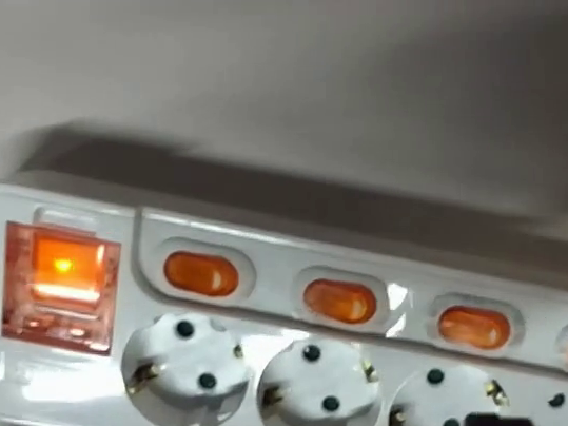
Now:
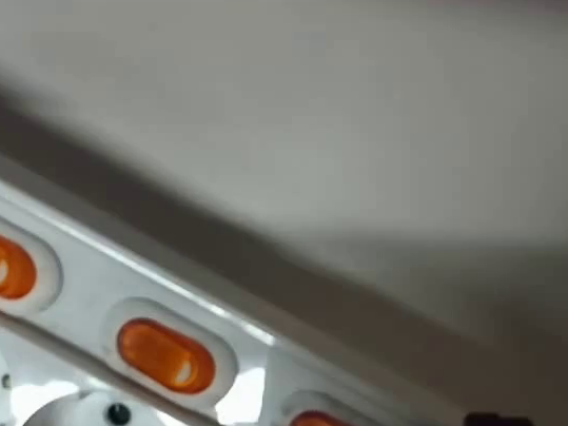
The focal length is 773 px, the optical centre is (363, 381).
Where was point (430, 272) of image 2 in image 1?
[528, 216]
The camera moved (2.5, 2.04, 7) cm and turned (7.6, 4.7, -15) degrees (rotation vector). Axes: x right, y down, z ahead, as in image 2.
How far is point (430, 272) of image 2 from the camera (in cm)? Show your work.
In image 1: (528, 216)
Lens distortion: small
Without the rotation = (528, 216) rotated by (-7.6, -4.7, 15) degrees = (484, 360)
Disparity in y = 360 - 272 = 88 px
Pixels from centre = 360 - 381 = -21 px
Depth = (focal length × move down - pixels from centre × move ahead) / disparity = (773 × 2.04 - (-21) × 7) / 88 = (1576.92 - (-147)) / 88 = 1723.92 / 88 = 19.6 cm
